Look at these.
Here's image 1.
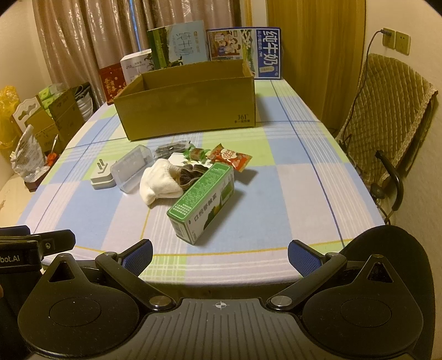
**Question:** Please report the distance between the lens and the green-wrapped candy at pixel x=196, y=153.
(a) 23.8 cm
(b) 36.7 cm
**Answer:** (b)

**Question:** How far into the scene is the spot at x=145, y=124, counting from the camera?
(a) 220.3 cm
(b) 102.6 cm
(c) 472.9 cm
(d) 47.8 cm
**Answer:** (d)

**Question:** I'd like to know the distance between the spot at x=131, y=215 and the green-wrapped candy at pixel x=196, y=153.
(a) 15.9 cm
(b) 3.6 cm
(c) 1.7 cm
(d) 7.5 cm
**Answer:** (a)

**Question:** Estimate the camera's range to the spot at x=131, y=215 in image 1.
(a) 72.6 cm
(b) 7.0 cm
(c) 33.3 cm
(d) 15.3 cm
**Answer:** (c)

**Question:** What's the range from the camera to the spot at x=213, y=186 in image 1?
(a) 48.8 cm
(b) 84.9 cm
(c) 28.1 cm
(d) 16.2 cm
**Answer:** (c)

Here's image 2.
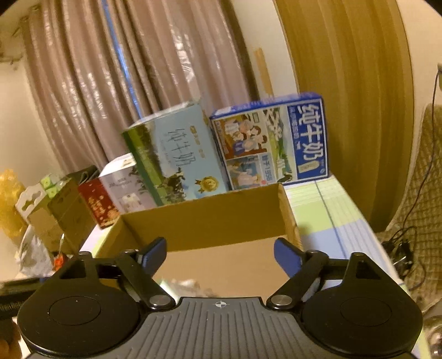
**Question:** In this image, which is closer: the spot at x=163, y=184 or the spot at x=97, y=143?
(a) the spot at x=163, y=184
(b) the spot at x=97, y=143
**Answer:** (a)

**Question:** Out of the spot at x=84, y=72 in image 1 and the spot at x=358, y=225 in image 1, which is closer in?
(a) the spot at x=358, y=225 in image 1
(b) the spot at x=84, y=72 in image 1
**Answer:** (a)

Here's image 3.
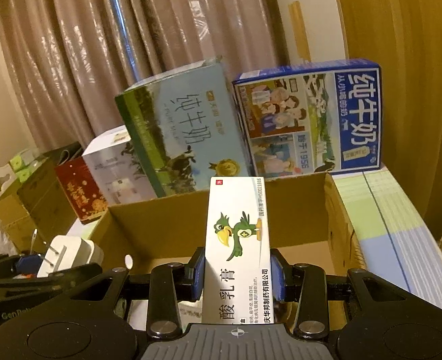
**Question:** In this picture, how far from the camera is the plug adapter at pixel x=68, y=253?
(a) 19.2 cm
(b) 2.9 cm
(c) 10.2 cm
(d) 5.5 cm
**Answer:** (a)

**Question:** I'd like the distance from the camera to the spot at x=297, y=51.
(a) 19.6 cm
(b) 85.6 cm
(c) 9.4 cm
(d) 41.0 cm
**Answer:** (b)

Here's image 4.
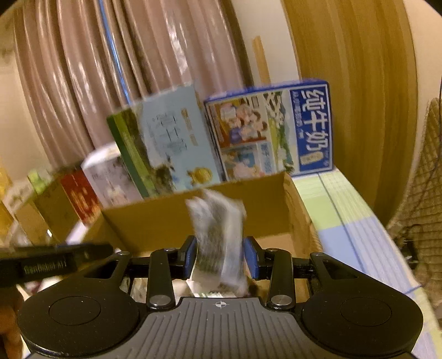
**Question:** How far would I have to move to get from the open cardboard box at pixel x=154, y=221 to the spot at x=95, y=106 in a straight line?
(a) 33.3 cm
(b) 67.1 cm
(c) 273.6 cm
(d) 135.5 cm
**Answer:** (d)

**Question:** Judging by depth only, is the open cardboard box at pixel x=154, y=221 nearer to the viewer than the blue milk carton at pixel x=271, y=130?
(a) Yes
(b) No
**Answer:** (a)

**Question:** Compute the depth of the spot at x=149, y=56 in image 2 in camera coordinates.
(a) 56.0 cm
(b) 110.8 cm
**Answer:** (b)

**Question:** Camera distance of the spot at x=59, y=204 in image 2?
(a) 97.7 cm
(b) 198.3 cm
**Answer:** (a)

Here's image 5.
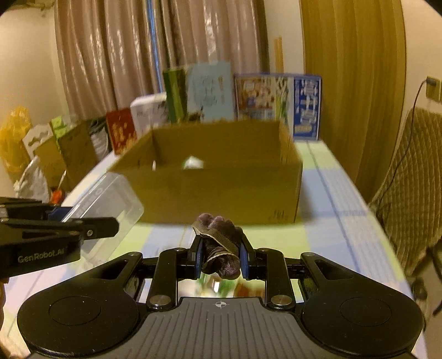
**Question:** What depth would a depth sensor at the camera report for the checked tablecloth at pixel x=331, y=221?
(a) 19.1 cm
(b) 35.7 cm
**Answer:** (b)

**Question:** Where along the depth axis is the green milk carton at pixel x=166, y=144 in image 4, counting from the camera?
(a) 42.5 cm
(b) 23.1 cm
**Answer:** (a)

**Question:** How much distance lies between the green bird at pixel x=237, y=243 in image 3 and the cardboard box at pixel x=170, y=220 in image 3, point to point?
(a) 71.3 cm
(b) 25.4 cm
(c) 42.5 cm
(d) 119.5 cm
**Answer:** (b)

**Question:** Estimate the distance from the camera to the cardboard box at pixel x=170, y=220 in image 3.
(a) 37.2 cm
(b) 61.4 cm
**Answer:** (a)

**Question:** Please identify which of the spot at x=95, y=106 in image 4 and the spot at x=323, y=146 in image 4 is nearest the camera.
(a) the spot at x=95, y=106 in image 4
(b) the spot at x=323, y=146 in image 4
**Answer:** (b)

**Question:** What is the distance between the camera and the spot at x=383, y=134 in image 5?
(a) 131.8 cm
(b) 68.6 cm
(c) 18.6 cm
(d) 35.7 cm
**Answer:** (b)

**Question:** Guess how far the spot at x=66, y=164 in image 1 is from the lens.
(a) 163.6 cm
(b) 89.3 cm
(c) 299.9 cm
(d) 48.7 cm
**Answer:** (d)

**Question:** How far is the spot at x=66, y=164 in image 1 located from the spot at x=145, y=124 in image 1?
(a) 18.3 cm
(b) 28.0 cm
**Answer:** (b)

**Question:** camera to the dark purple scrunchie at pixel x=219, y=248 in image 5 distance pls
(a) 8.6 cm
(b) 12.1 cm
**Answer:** (b)

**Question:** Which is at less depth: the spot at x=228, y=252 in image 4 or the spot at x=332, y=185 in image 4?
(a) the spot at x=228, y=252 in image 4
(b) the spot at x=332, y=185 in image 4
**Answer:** (a)

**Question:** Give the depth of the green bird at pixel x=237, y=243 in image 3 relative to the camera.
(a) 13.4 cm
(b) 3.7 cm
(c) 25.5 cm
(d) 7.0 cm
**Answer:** (a)

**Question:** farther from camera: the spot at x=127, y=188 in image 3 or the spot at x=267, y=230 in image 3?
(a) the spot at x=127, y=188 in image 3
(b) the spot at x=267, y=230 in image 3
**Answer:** (a)

